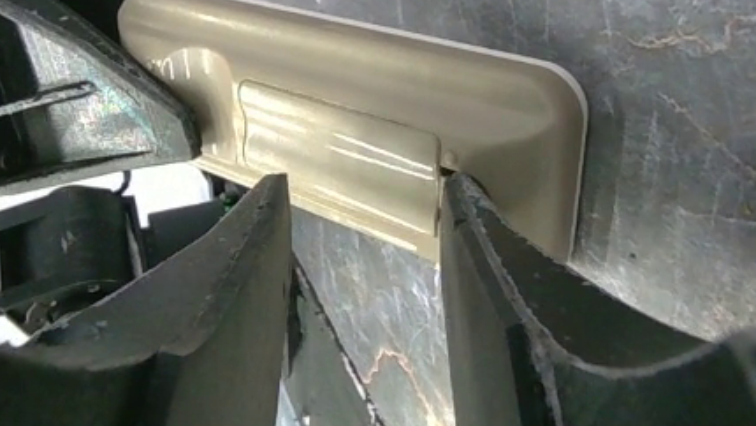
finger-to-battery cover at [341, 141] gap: 2.0cm
